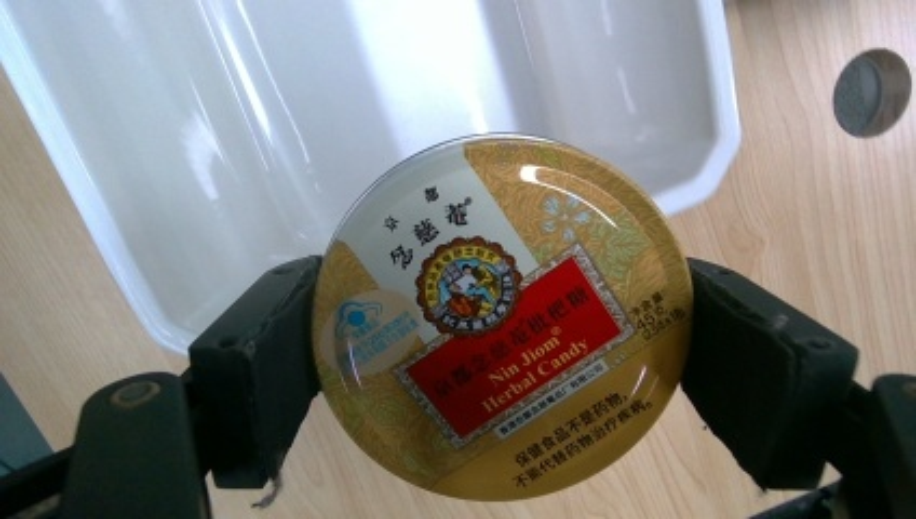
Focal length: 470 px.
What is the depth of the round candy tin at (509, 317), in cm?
8.1
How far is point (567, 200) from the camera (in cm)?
7.5
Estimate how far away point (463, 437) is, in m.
0.083
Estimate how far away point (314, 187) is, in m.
0.244
